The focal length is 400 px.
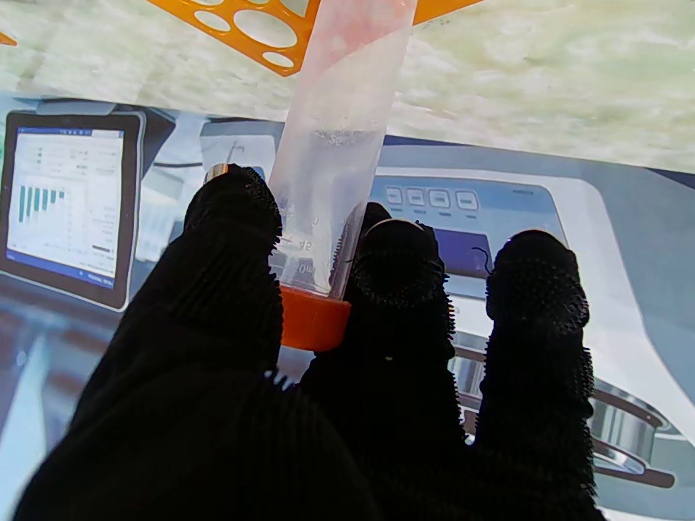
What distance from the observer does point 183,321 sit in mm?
67

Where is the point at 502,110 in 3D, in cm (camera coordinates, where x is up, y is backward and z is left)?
(11.8, -32.0, -12.1)

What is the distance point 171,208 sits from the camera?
2.329 feet

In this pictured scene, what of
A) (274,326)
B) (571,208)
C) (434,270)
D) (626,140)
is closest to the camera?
(274,326)

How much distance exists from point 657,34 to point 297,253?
0.707 feet

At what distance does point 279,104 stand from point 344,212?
0.362m

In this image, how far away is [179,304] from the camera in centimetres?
6.8

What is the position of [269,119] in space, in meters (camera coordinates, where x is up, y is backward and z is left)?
(0.181, -0.499, 0.101)

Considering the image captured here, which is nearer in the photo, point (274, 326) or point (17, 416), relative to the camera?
point (274, 326)

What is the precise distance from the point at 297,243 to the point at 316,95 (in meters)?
0.048

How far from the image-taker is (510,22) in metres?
0.215

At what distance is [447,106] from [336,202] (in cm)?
25.9

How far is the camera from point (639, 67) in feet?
0.749

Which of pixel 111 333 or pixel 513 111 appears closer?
pixel 513 111

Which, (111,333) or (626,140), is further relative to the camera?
(111,333)

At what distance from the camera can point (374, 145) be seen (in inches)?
5.00

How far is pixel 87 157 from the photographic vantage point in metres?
0.781

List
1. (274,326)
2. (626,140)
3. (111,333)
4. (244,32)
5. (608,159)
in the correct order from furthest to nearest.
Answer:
(111,333)
(608,159)
(626,140)
(244,32)
(274,326)

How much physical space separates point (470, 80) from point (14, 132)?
1.030 meters

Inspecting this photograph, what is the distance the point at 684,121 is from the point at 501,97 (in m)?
0.115

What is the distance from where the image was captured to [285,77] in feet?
1.176

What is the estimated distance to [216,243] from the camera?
77 millimetres

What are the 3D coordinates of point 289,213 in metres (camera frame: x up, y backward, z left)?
(0.014, -0.118, 0.018)
